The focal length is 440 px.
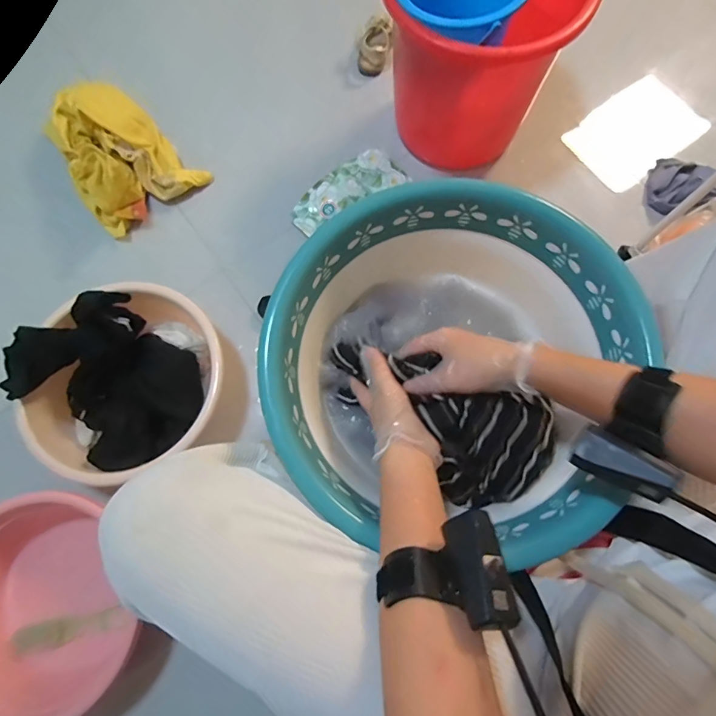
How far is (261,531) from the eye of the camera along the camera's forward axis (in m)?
0.330

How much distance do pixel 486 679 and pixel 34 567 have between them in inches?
30.61

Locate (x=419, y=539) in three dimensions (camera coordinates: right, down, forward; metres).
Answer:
(0.047, 0.139, 0.338)

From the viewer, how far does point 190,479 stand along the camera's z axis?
34.0cm

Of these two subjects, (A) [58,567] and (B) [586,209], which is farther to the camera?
(B) [586,209]

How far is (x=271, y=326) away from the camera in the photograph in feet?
1.373

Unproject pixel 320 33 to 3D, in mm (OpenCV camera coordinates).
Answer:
(-132, -1144, 1553)

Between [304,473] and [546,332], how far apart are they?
1.094 ft

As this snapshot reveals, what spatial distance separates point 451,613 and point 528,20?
1022 mm

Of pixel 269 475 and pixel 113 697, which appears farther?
pixel 113 697

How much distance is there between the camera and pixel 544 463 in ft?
1.465

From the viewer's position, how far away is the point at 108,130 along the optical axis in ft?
2.845

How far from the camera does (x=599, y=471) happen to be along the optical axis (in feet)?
1.108

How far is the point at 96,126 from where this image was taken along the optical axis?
87.5 cm

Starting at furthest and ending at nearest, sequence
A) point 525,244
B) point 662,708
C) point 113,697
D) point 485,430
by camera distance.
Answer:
point 113,697, point 525,244, point 485,430, point 662,708

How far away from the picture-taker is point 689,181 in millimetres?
833

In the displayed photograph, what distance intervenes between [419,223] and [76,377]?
607mm

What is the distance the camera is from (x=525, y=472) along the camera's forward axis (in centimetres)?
43.6

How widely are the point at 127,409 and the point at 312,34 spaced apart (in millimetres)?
1505

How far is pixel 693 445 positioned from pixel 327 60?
5.777 ft

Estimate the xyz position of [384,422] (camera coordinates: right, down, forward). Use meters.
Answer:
(0.024, 0.059, 0.408)

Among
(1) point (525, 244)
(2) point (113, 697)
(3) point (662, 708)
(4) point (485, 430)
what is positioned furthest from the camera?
(2) point (113, 697)
